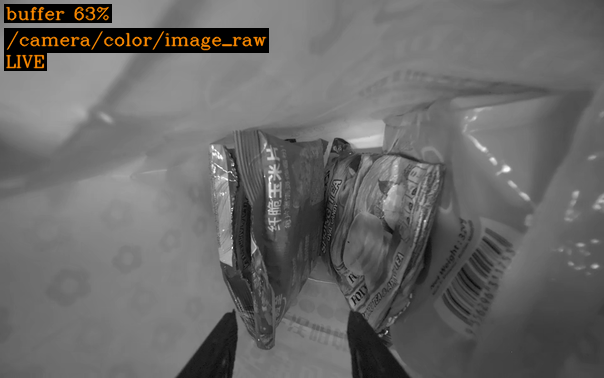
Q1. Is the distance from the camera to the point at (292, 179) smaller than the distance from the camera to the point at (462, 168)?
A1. No.

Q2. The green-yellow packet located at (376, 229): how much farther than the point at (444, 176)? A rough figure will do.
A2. Depth difference is 4 cm.

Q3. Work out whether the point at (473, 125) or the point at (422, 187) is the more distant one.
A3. I'd go with the point at (422, 187).

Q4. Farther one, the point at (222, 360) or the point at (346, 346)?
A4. The more distant is the point at (346, 346).

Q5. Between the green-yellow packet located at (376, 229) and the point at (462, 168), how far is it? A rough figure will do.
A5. That's roughly 7 cm.

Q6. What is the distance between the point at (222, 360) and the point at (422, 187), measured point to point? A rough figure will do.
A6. Best guess: 13 cm.

